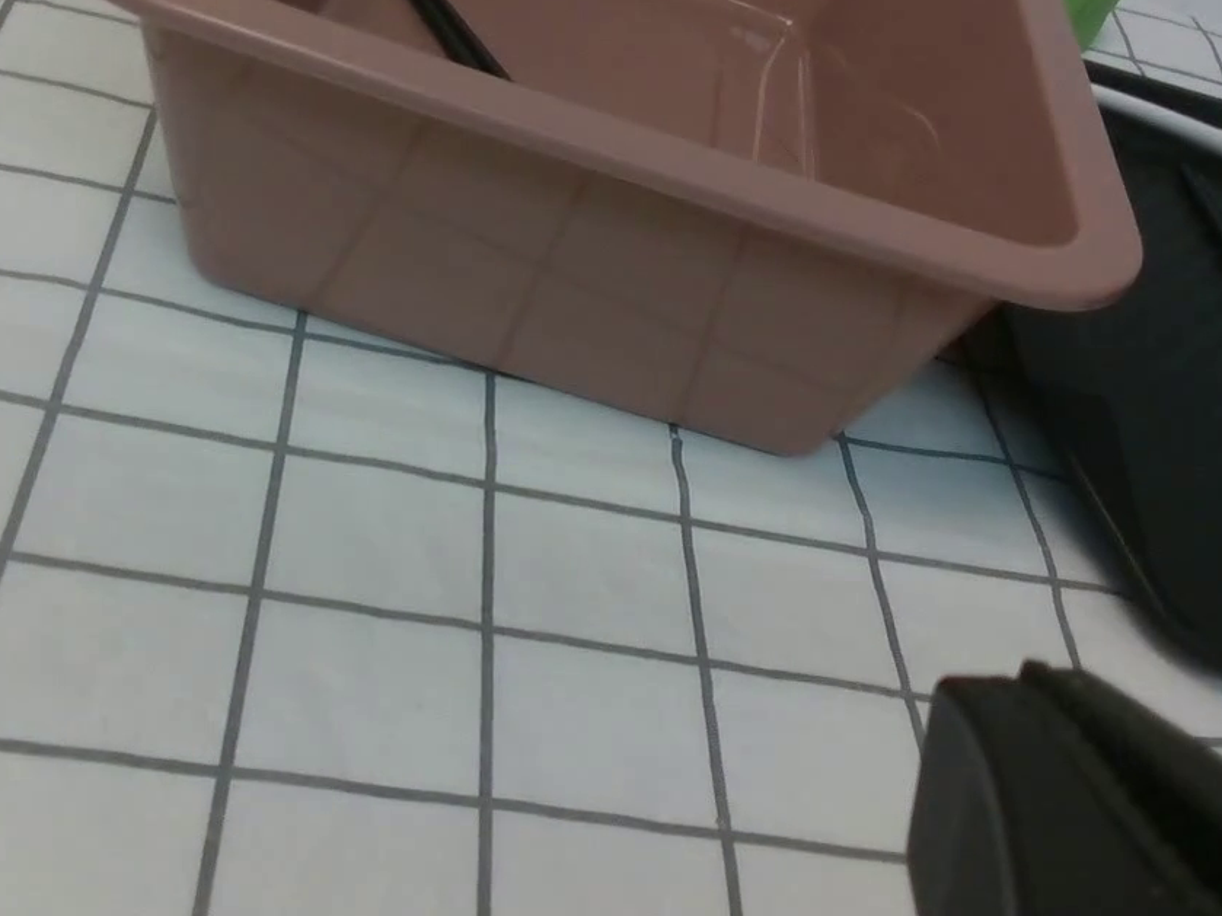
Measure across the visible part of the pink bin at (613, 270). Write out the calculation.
Actual size ~ 20.8 cm
Edges: (174, 179), (1122, 179)
Size in pixels = 1122 - 174 = 948 px
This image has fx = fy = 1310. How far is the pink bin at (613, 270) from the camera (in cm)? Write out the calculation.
Depth = focal length * actual size / size in pixels = 1310 * 20.8 / 948 = 28.7 cm
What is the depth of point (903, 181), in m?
0.370
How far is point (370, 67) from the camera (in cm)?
24.3
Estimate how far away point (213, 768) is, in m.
0.235
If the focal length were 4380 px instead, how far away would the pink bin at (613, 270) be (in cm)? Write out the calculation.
Depth = focal length * actual size / size in pixels = 4380 * 20.8 / 948 = 96.1 cm
